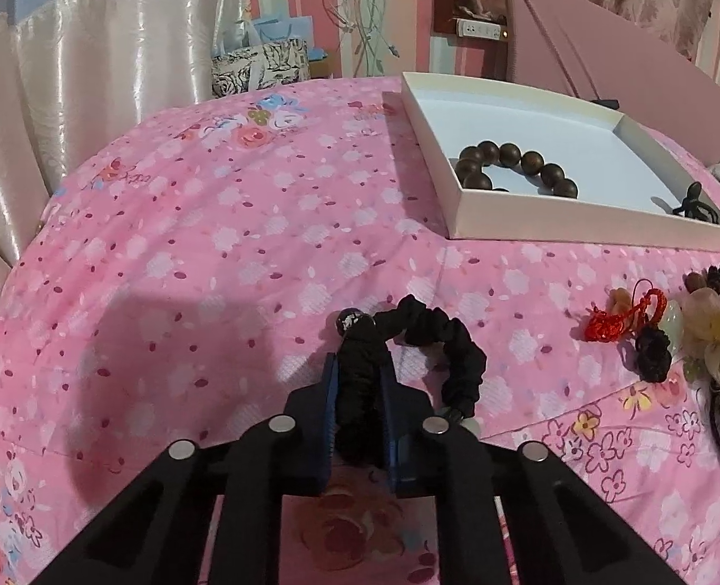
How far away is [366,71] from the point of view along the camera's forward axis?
2.844 ft

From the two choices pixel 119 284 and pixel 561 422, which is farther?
pixel 119 284

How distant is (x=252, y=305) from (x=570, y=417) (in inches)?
5.92

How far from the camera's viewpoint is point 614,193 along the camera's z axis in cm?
21.2

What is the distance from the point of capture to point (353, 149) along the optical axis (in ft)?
0.780

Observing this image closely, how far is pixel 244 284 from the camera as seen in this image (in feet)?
0.501

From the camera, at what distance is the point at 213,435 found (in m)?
0.107

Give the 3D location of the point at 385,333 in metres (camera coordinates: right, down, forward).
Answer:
(0.010, 0.016, 0.126)

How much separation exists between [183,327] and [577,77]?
1231mm

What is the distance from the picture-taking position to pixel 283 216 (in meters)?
0.185

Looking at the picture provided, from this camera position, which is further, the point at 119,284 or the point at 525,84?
the point at 525,84

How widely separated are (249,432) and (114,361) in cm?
9.8

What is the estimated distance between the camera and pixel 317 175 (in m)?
0.213

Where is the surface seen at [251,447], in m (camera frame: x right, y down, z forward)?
(-0.026, 0.037, 0.069)

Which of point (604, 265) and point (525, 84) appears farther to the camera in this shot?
point (525, 84)

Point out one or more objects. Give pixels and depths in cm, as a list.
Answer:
- black scrunchie [458,353]: 12.0 cm

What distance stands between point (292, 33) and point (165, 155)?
77.3 centimetres

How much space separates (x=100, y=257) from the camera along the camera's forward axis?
15.2 cm
